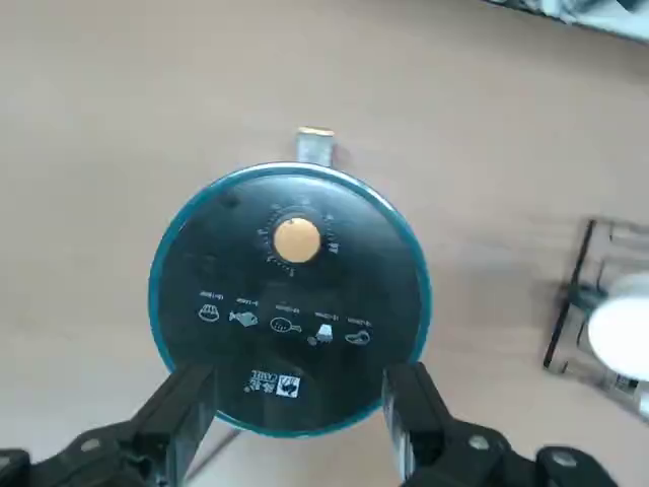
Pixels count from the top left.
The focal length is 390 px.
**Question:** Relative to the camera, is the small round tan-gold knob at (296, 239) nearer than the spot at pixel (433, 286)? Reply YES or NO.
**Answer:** YES

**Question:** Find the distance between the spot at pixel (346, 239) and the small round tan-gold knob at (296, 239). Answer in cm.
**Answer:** About 4.0 cm

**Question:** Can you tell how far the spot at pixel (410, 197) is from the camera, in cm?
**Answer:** About 53.5 cm

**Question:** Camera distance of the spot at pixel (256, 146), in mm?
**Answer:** About 529 mm

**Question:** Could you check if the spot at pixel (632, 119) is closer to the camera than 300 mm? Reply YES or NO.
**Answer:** NO

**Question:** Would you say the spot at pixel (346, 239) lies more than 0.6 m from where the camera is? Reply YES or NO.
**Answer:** NO

